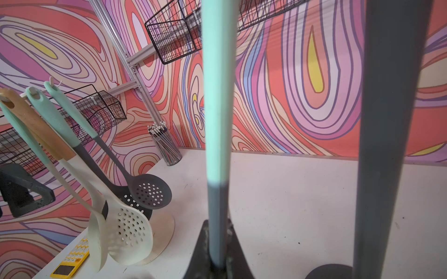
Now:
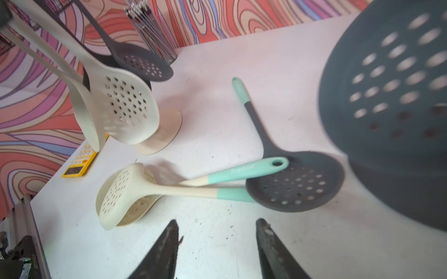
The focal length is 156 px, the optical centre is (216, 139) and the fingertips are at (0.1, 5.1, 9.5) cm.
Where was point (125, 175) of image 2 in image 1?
out of view
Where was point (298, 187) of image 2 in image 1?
out of view
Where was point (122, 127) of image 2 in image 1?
[121, 247]
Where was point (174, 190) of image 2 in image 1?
out of view
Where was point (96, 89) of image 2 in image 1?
[111, 217]
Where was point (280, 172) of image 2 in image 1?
out of view
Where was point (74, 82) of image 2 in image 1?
[95, 213]
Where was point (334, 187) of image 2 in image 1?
out of view
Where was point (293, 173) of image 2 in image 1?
out of view
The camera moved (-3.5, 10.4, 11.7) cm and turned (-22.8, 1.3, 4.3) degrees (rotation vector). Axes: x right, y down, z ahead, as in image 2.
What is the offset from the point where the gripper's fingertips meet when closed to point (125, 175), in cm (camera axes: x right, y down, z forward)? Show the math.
Match in image 1: out of view, so can't triangulate
Estimated depth ≈ 26.4 cm
Right of the camera ≈ -15.2 cm
Down from the camera ≈ 5.7 cm
From the fingertips = (right, down, depth) - fingertips = (-15.2, 5.7, 26.4) - (0.1, 5.1, 9.5) = (-15.3, 0.6, 16.9) cm
Between the fingers? no
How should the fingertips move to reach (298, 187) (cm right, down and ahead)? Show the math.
Match in image 1: out of view, so can't triangulate
Estimated depth ≈ 18.2 cm
Right of the camera ≈ 9.6 cm
Down from the camera ≈ 5.2 cm
From the fingertips = (right, down, depth) - fingertips = (9.6, 5.2, 18.2) - (0.1, 5.1, 9.5) = (9.5, 0.1, 8.7) cm
Between the fingers? no
